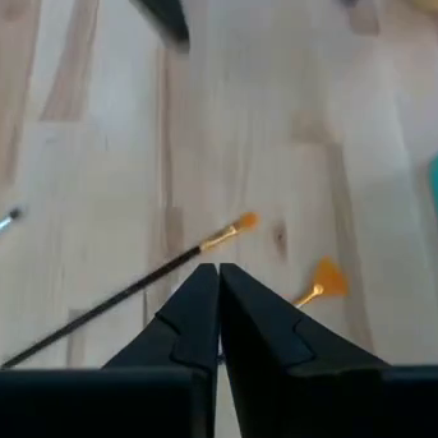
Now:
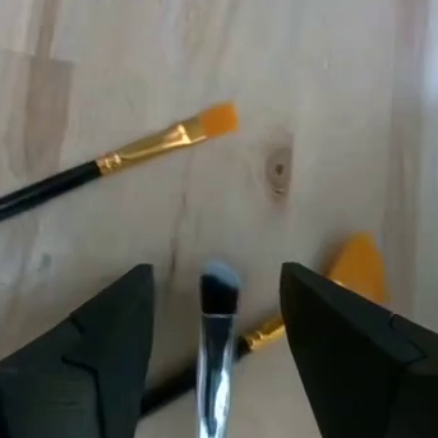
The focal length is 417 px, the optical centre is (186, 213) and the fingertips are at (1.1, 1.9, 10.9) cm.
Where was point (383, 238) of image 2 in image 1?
[339, 258]
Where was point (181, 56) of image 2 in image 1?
[226, 191]
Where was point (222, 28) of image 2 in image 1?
[243, 179]
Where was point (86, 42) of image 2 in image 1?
[186, 197]
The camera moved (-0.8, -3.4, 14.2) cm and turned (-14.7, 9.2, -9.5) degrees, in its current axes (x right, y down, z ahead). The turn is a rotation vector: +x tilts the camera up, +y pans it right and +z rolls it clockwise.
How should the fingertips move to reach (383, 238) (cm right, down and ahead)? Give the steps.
Match in image 1: (339, 258)
Lens distortion: small
Corrected for the turn = (339, 258) rotated by (14.7, -9.2, 9.5) degrees = (266, 169)
Shift in x = 266 − 383 = -117 px
Pixels from centre = 266 − 186 = 80 px
Depth = (focal length × move right − pixels from centre × move ahead) ÷ shift = (417 × (-0.8) − 80 × 14.2) ÷ (-117) = (-333.6 − 1136) ÷ (-117) = -1469.6 ÷ (-117) = 12.6 cm
Right of the camera = (x − centre x) × depth ÷ focal length = (383 − 186) × 12.6 ÷ 417 = 6.0 cm
Down from the camera = (y − centre y) × depth ÷ focal length = (238 − 213) × 12.6 ÷ 417 = 0.8 cm
Offset = (right, down, depth) − fingertips = (6.0, 0.8, 12.6) − (1.1, 1.9, 10.9) = (4.9, -1.1, 1.7) cm
Between the fingers? no
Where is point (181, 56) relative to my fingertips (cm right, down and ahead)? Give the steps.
Match in image 1: (226, 191)
Lens distortion: small, but the shift is too small to rely on once the turn is undone
Depth ≈ 11.7 cm
Right of the camera = (x − centre x) × depth ÷ focal length = (181 − 186) × 11.7 ÷ 417 = -0.1 cm
Down from the camera = (y − centre y) × depth ÷ focal length = (56 − 213) × 11.7 ÷ 417 = -4.4 cm
Offset = (right, down, depth) − fingertips = (-0.1, -4.4, 11.7) − (1.1, 1.9, 10.9) = (-1.2, -6.3, 0.8) cm
Between the fingers? no
